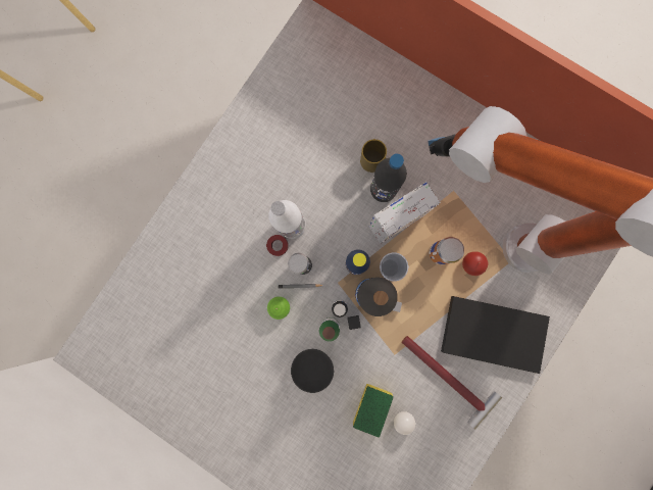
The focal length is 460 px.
Relative to the camera, point x=628, y=353 sits at a depth of 1.82m.
From where the picture was taken, point x=169, y=67 is about 1.98m away.
The real-world distance between the sponge at x=372, y=410 and the ball at x=404, y=423 is approximately 0.09m.
Seen from the camera, the bowl at x=312, y=371 lies at a depth of 1.24m.
Straight-line distance, the bottle at x=377, y=296 to the bowl at x=312, y=371: 0.40m.
Of the bottle at x=377, y=296 and the ball at x=404, y=423, the one nearer the lens is the bottle.
